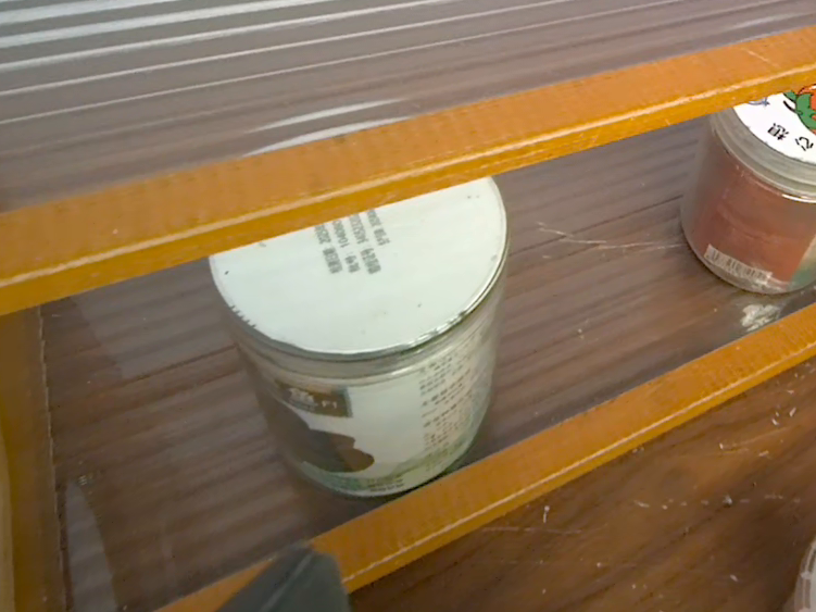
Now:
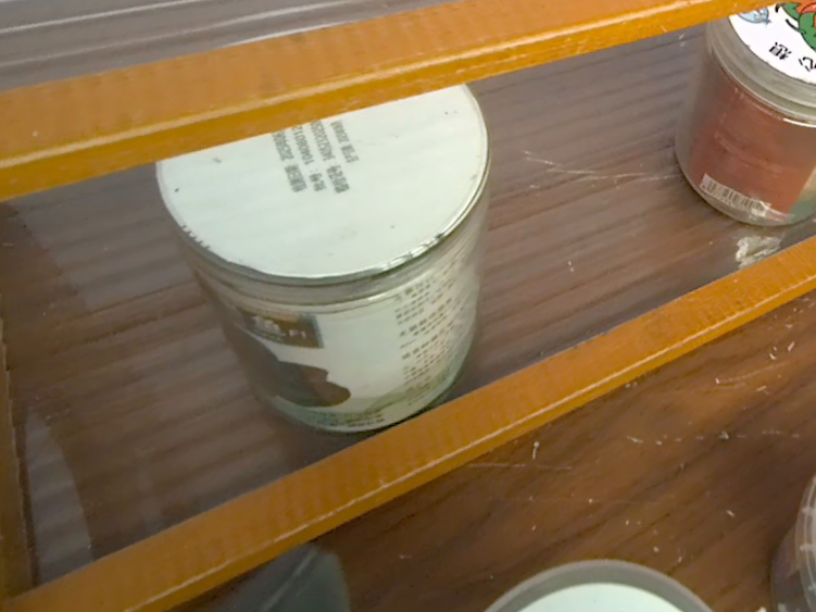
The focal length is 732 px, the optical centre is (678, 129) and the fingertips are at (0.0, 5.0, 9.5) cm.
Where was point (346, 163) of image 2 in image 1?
[378, 246]
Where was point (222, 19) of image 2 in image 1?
[273, 121]
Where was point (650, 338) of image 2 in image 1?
[657, 404]
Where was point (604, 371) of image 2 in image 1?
[613, 436]
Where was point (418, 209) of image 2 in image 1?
[444, 288]
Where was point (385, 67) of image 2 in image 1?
[419, 165]
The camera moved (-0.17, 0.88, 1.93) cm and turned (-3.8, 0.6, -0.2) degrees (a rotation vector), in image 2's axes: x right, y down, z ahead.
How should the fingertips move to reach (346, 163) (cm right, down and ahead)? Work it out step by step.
Match in image 1: (378, 246)
Lens distortion: small, but non-square pixels can throw off triangulation
Depth ≈ 19.7 cm
Right of the camera = (x − centre x) × depth ÷ focal length = (346 − 678) × 19.7 ÷ 732 = -8.9 cm
Down from the camera = (y − centre y) × depth ÷ focal length = (163 − 129) × 19.7 ÷ 732 = 0.9 cm
Offset = (right, down, depth) − fingertips = (-8.9, 0.9, 19.7) − (0.0, 5.0, 9.5) = (-8.9, -4.1, 10.2) cm
Is that point where the fingertips would close? no
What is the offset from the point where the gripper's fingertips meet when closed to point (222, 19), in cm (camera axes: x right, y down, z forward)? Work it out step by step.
Match in image 1: (273, 121)
Lens distortion: small, but non-square pixels can throw off triangulation
Depth ≈ 17.0 cm
Right of the camera ≈ -10.6 cm
Down from the camera ≈ -2.4 cm
Offset = (right, down, depth) − fingertips = (-10.6, -2.4, 17.0) − (0.0, 5.0, 9.5) = (-10.6, -7.4, 7.5) cm
Is that point where the fingertips would close? no
